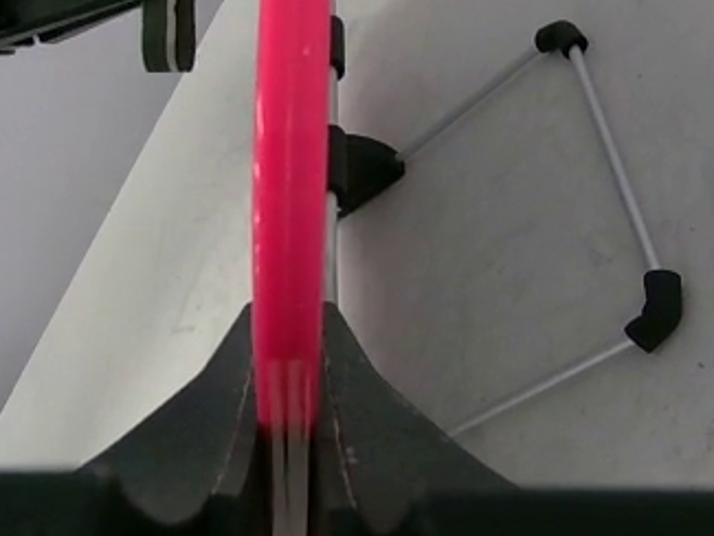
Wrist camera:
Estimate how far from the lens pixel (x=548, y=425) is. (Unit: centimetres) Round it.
It's about 29 centimetres away.

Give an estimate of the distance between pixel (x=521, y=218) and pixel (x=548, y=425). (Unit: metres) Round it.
That's roughly 0.08 metres.

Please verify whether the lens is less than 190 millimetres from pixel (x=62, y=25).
No.

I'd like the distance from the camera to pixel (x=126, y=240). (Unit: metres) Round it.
It's 0.69 metres away.

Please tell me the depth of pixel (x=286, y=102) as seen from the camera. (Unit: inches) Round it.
Somewhere near 3 inches.

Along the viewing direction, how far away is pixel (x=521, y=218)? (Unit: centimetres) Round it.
Roughly 34 centimetres.

